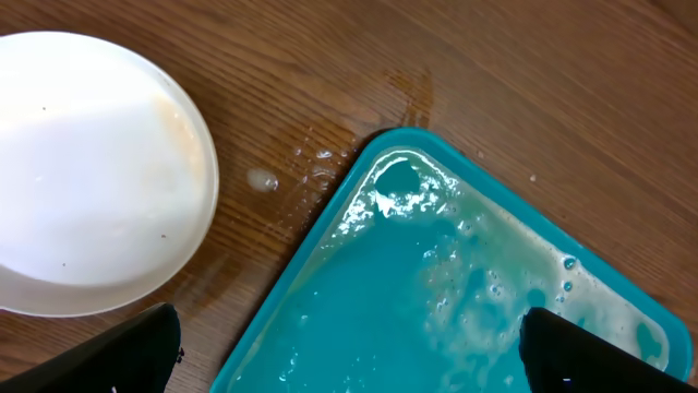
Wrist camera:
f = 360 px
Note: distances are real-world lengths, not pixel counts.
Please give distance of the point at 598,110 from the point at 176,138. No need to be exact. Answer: 39 cm
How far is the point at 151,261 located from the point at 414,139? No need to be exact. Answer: 23 cm
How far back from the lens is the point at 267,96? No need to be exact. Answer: 29 cm
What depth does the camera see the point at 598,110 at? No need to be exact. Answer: 35 cm
